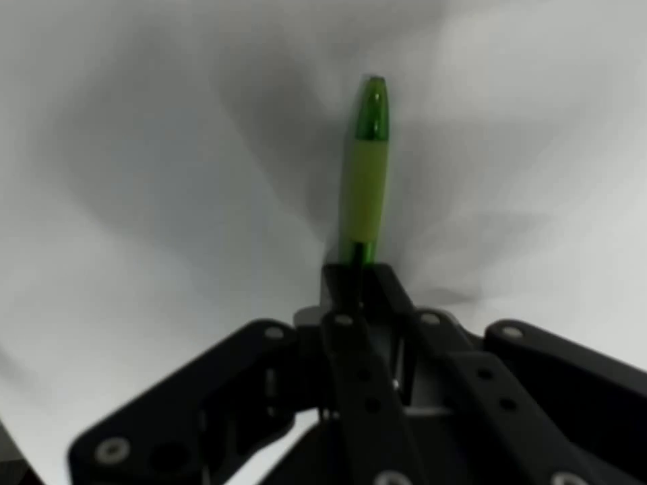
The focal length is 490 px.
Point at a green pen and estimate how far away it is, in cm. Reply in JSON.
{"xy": [365, 170], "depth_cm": 14.6}
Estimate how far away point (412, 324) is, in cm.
12.7
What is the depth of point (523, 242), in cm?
16.2
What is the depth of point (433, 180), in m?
0.154
